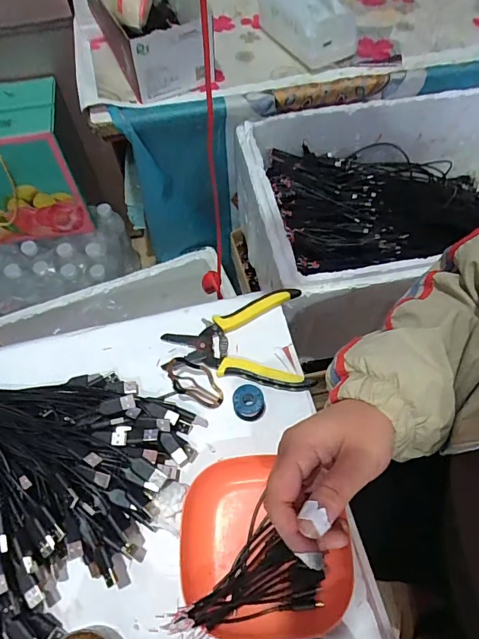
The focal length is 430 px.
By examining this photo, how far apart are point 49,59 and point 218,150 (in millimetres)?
344

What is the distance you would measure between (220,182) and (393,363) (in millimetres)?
572

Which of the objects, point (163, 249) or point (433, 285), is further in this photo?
point (163, 249)

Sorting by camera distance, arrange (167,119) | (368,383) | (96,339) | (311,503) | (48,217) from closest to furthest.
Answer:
(311,503) < (368,383) < (96,339) < (167,119) < (48,217)

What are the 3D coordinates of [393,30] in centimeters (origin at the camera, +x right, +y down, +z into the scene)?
(25.2, -46.9, 72.3)

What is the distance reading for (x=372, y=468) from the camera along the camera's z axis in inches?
10.77

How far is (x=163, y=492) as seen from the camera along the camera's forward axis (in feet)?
1.182

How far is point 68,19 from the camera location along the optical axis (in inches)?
28.17

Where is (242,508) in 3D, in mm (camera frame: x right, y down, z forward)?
(3, 171, 373)

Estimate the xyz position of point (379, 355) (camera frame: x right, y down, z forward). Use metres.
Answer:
(0.106, 0.028, 0.321)

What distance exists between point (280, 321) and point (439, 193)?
15.53 inches

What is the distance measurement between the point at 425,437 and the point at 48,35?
32.37 inches

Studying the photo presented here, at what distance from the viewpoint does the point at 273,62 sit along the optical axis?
676 mm

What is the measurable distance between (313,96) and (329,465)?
59.0 cm

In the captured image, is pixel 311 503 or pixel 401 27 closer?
pixel 311 503

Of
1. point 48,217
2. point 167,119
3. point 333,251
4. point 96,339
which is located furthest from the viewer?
point 48,217

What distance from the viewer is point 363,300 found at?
1.837 ft

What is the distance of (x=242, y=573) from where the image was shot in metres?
0.340

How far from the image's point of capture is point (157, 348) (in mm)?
468

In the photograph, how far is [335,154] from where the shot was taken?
759 millimetres

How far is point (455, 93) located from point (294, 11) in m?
0.289

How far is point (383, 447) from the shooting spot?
0.929ft

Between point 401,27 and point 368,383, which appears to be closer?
point 368,383
